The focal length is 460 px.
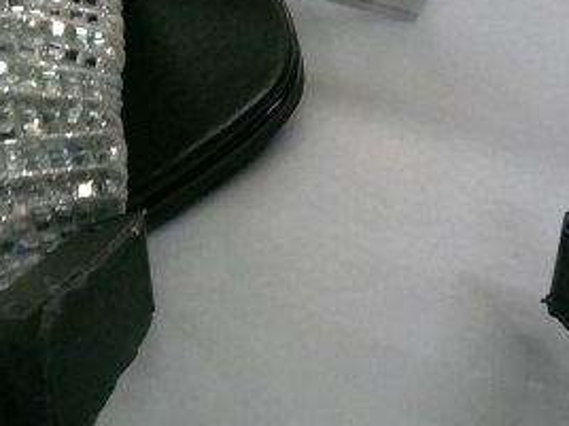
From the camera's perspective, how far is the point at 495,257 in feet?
0.391

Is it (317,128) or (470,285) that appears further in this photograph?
(317,128)

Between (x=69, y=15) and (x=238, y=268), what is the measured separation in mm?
67

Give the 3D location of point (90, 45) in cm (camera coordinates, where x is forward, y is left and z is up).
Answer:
(8.9, 3.7, 3.2)

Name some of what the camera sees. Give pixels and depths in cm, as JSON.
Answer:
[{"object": "sandal", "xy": [30, 111], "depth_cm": 8.1}]

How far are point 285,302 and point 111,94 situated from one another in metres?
0.062

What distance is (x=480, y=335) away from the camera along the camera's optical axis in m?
0.110

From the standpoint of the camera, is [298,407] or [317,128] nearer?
[298,407]

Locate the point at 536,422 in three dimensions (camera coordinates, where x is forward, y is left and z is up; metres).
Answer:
(0.101, -0.057, -0.048)

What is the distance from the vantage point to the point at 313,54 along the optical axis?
0.153 metres

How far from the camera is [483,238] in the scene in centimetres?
12.2

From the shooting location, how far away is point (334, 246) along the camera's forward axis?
0.122 metres

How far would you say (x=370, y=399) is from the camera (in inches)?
4.15

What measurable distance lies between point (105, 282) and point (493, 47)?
14.4cm

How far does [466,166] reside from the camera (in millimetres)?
132

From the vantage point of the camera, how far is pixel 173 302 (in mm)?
117

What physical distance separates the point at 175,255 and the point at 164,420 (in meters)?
0.040
